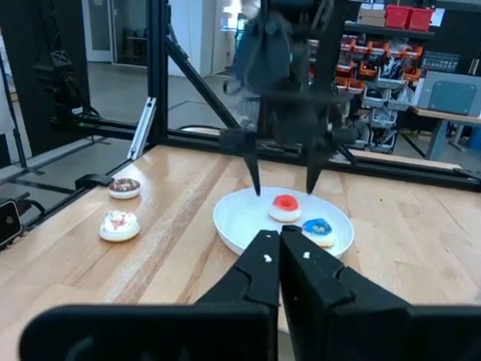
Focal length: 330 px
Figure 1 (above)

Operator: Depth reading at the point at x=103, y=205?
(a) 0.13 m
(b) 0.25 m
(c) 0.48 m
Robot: (c) 0.48 m
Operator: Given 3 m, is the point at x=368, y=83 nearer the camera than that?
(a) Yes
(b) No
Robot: (a) Yes
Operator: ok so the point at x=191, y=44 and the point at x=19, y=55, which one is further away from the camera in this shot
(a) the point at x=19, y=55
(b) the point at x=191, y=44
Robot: (b) the point at x=191, y=44
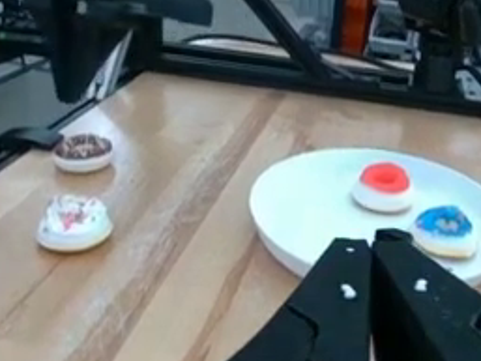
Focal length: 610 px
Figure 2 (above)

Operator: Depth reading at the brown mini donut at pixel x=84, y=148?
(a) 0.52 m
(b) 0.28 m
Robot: (a) 0.52 m
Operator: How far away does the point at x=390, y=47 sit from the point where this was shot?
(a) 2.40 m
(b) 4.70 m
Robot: (a) 2.40 m
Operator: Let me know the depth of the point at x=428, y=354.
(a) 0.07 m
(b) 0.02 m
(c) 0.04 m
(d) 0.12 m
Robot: (a) 0.07 m
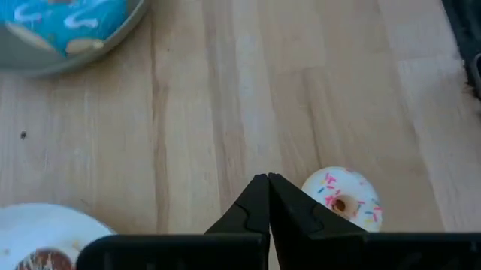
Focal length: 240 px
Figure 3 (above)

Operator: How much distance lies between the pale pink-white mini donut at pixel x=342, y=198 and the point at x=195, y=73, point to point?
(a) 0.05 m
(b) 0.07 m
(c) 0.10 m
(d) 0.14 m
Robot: (d) 0.14 m
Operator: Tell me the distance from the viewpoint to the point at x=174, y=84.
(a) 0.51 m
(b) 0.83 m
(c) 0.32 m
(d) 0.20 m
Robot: (d) 0.20 m
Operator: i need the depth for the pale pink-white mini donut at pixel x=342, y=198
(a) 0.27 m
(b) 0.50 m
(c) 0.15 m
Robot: (c) 0.15 m
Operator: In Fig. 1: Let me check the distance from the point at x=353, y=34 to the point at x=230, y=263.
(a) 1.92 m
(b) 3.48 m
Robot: (a) 1.92 m
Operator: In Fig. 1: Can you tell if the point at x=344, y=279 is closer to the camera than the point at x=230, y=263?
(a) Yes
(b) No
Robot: (a) Yes
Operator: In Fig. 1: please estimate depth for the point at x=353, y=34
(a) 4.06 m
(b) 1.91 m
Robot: (b) 1.91 m
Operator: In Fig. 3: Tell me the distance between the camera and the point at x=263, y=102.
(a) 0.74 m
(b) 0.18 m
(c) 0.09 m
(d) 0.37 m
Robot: (b) 0.18 m
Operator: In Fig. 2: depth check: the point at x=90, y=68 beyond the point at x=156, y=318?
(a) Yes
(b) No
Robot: (a) Yes
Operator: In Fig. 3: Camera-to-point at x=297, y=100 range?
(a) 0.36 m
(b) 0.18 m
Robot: (b) 0.18 m
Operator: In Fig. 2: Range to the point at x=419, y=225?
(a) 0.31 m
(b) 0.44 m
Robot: (b) 0.44 m
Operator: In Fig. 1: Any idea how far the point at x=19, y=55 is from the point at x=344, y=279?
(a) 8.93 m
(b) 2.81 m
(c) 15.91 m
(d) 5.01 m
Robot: (b) 2.81 m
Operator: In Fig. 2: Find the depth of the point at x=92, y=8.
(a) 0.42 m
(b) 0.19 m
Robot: (a) 0.42 m
